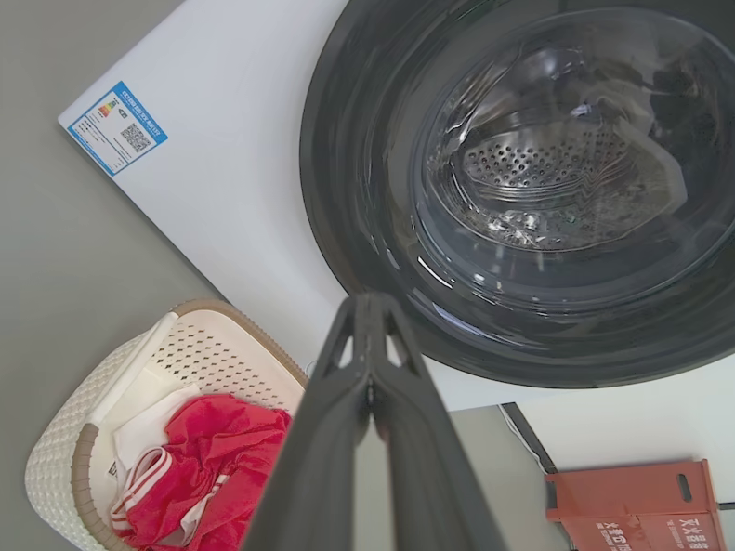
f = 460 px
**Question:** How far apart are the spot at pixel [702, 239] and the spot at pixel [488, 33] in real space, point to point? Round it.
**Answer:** 30 centimetres

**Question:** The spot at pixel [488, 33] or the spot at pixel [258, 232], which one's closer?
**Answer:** the spot at pixel [488, 33]

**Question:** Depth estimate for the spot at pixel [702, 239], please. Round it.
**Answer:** 44 centimetres

